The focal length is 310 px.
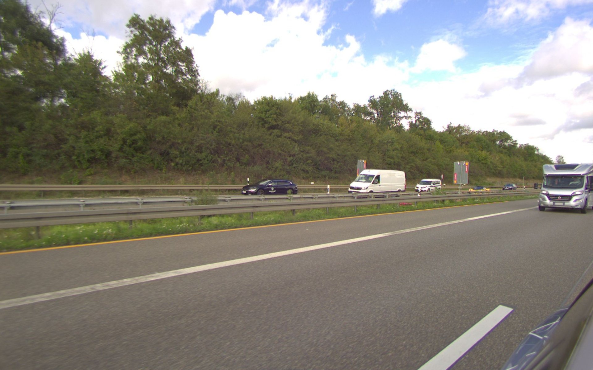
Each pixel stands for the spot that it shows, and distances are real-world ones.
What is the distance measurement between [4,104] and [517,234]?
27600 millimetres

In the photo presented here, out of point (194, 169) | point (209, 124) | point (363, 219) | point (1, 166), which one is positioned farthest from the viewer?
point (209, 124)

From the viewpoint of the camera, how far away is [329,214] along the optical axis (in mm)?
13113

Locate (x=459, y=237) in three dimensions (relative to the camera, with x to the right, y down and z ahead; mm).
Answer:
(4526, 1450, 8293)

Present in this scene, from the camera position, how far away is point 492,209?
56.6 feet

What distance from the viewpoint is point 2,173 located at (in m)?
18.5

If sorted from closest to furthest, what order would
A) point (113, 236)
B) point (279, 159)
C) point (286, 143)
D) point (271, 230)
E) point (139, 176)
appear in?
point (113, 236), point (271, 230), point (139, 176), point (279, 159), point (286, 143)

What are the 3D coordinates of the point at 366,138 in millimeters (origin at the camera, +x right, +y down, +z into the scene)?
(11265, -6358, 46847)

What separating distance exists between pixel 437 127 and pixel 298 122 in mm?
50991

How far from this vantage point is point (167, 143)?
992 inches

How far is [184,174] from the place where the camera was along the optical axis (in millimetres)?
25688

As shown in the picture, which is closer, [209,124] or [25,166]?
[25,166]

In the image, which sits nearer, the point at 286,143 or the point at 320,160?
the point at 286,143

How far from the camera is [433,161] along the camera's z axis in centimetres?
5644

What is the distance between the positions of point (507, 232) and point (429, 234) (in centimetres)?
262

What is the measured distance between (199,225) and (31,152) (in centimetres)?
1745

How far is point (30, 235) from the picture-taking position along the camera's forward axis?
730 centimetres

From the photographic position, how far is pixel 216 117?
28054mm

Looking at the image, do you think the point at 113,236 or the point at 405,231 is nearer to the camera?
the point at 113,236

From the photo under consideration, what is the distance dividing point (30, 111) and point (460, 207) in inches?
1145

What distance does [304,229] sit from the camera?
964 cm

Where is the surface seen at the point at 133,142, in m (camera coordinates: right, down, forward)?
(-12.80, -2.99, 24.69)

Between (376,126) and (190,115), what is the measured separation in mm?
37739
